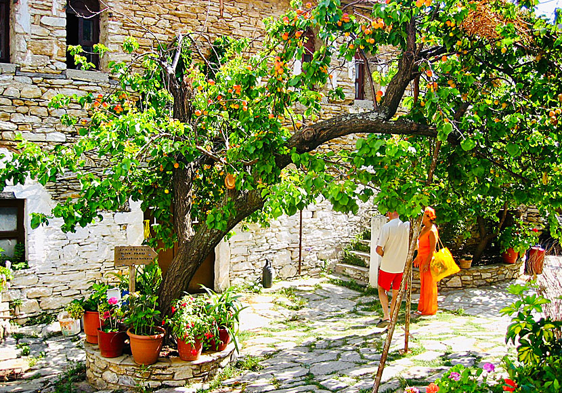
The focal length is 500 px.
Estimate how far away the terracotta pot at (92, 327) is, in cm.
518.0
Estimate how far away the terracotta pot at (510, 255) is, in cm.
910.2
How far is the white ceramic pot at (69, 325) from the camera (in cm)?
641.8
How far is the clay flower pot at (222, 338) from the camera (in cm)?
503.5
